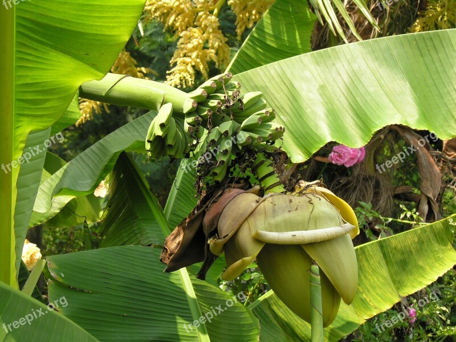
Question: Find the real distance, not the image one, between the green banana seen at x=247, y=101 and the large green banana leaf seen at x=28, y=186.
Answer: 0.43 metres

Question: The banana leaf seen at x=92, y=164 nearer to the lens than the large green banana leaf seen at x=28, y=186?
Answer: no

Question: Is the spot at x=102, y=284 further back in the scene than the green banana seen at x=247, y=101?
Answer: yes

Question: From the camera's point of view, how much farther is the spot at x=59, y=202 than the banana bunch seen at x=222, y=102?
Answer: 0.58 metres

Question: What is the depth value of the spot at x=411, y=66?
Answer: 1.64 metres

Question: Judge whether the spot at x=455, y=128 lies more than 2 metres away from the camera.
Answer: no

